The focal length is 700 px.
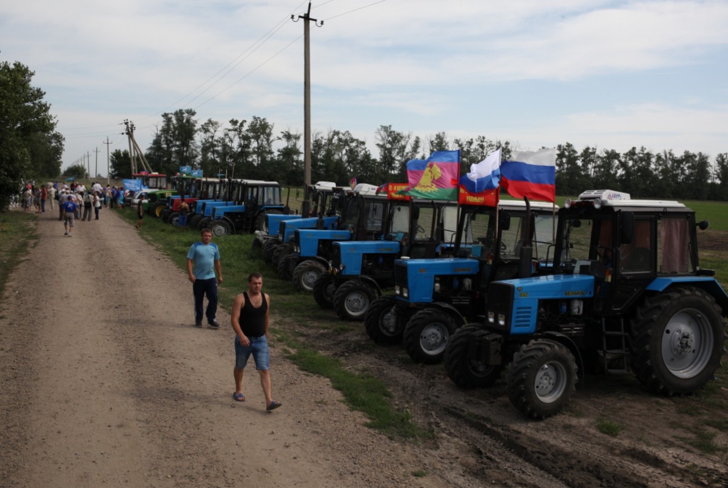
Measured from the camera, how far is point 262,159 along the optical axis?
223 feet

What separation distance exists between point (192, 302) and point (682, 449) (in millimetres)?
9445

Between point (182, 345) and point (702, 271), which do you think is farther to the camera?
point (182, 345)

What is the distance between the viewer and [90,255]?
65.8 feet

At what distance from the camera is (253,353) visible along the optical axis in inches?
283

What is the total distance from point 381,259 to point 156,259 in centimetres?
878

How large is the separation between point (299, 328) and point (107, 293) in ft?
15.5

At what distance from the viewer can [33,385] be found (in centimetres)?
787

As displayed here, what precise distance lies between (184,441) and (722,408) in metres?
5.76

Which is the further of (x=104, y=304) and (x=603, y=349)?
(x=104, y=304)

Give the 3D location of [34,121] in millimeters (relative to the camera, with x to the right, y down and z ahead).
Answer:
(-16060, -5969, 33969)

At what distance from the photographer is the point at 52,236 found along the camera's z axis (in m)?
25.3

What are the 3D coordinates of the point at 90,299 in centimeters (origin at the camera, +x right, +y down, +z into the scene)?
(-528, 106, 1345)

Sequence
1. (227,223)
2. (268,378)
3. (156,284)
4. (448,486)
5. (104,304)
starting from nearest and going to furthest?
1. (448,486)
2. (268,378)
3. (104,304)
4. (156,284)
5. (227,223)

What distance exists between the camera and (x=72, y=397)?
746 cm

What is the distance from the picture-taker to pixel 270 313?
13383mm

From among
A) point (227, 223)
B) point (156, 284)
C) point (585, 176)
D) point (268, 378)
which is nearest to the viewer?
point (268, 378)

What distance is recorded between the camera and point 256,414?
7.11 m

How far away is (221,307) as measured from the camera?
13.3 m

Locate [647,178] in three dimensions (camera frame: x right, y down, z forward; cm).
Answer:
(2929, -678, 7219)

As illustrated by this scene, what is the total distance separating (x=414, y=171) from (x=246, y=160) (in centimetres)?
5990

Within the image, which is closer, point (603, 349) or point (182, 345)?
point (603, 349)

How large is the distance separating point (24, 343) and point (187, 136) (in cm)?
6873
